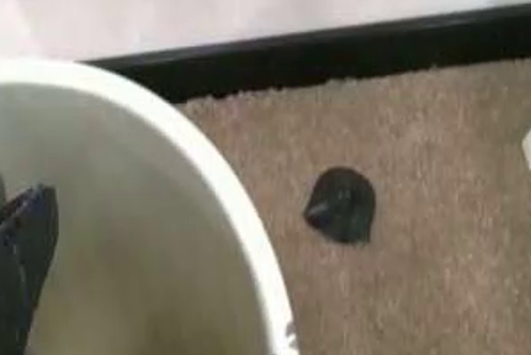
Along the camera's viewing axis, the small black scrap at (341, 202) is 0.547 meters out.
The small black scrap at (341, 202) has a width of 0.062 meters.
